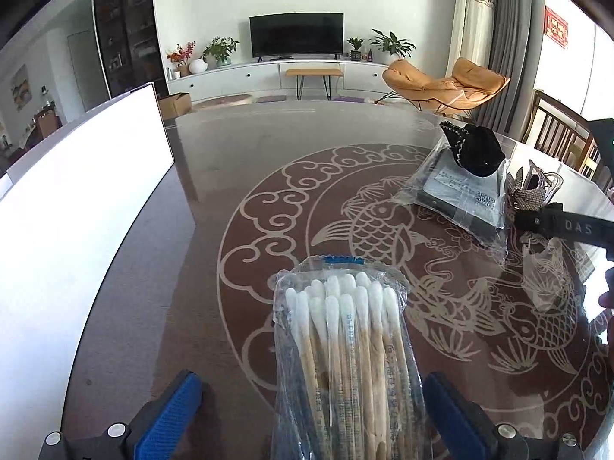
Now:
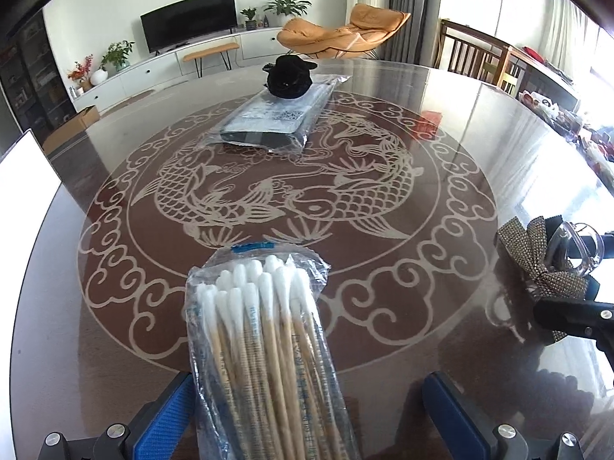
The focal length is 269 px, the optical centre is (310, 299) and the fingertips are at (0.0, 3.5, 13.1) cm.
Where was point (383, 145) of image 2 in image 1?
[554, 262]
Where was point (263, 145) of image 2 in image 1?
[472, 232]
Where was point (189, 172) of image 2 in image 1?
[390, 230]
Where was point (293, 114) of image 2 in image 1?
[487, 200]
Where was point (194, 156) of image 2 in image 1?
[388, 208]
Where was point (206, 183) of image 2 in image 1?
[419, 258]
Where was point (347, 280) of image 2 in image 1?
[546, 413]
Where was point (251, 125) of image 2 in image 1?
[454, 198]
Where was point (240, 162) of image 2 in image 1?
[448, 241]
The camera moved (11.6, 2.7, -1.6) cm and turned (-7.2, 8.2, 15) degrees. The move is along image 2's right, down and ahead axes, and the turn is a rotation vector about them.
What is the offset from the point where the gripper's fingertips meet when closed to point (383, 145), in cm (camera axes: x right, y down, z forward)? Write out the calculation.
Match in image 1: (554, 262)
Lens distortion: too large to triangulate
Estimated depth ≈ 20.6 cm
Right of the camera ≈ 6.5 cm
Down from the camera ≈ -13.9 cm
From the fingertips = (right, down, depth) − fingertips = (6.5, -13.9, 20.6) − (0.0, 3.5, 13.1) = (6.5, -17.4, 7.5) cm
Would closing now pinch that exact spot? no
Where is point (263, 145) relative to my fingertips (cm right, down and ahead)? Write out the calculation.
Match in image 1: (472, 232)
Lens distortion: too large to triangulate
Estimated depth ≈ 19.2 cm
Right of the camera ≈ -3.9 cm
Down from the camera ≈ -12.6 cm
From the fingertips = (right, down, depth) − fingertips = (-3.9, -12.6, 19.2) − (0.0, 3.5, 13.1) = (-3.9, -16.1, 6.1) cm
Would closing now pinch that exact spot? no
